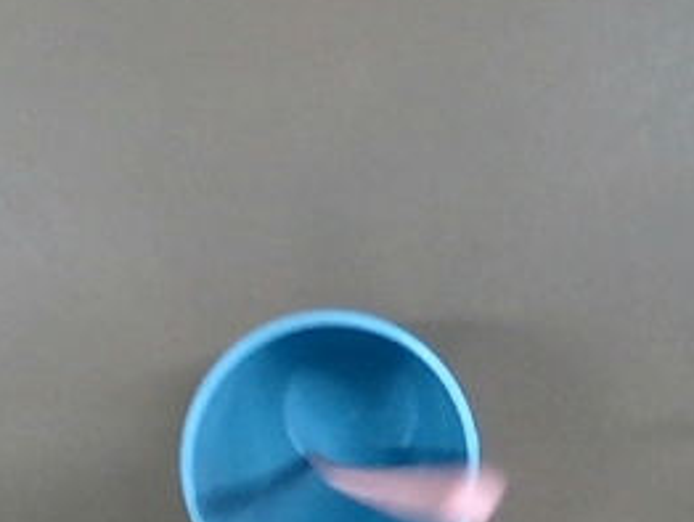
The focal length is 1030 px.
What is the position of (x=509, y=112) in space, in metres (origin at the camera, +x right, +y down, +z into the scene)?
(0.060, -0.054, 0.370)

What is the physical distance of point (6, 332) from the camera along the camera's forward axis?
380mm

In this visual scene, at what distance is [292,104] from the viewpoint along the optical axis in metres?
0.374

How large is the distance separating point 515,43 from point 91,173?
0.530 ft

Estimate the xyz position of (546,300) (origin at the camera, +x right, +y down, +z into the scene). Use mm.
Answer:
(72, 14, 368)

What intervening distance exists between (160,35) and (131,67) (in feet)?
0.052

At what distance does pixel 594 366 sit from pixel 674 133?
0.090 metres

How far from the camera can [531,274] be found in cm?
36.9

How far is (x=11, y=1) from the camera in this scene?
0.380 metres

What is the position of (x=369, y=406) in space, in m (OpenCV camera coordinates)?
(0.008, 0.051, 0.364)

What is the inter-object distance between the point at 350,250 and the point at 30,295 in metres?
0.118

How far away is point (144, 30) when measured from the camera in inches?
14.85

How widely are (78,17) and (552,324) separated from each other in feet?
0.677

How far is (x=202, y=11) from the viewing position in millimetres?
376

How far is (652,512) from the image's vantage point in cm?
36.6

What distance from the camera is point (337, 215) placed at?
373 millimetres

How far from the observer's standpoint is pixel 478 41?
370mm

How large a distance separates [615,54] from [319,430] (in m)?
0.173
